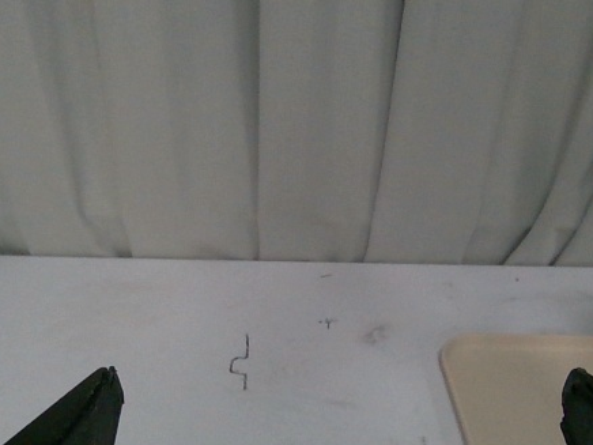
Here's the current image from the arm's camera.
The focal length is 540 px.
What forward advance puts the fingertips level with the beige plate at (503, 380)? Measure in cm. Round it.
26 cm.
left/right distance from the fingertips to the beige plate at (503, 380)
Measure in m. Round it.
0.18 m to the right.
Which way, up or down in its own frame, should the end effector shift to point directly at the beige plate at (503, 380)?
Down.
